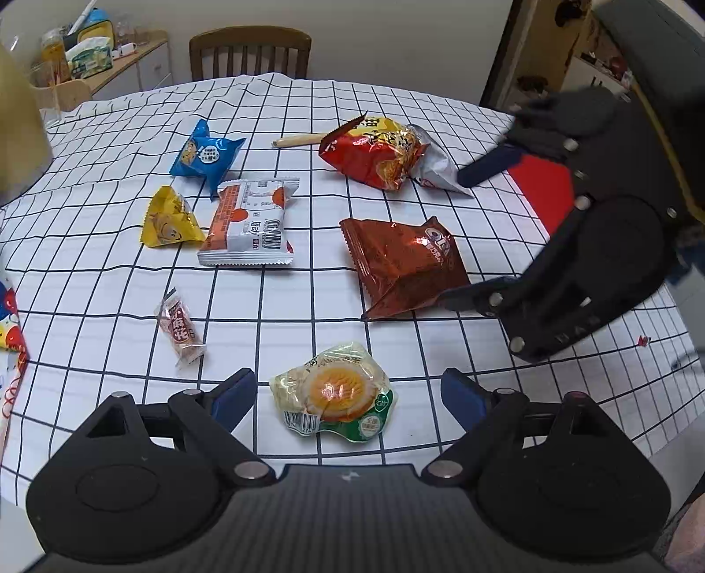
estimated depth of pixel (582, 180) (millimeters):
121
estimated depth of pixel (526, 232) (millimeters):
344
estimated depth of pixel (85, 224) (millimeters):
262
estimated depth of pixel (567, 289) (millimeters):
116
